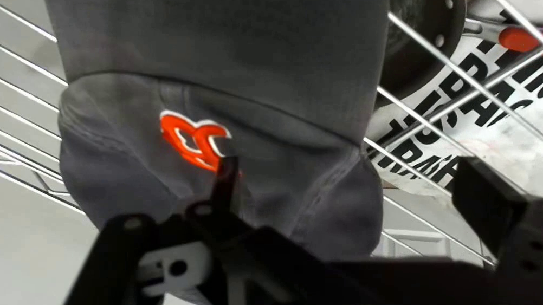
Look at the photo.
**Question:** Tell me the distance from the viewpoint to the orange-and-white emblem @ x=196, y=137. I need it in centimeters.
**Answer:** Maybe 16.8 cm.

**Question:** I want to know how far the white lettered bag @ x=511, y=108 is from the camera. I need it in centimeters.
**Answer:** The white lettered bag @ x=511, y=108 sits about 46.9 cm away.

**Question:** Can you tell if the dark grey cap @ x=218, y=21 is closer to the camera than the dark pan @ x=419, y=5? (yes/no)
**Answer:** Yes.

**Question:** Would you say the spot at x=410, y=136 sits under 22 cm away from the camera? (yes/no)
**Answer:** No.

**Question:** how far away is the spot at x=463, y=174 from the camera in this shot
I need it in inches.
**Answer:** Roughly 6.0 in.

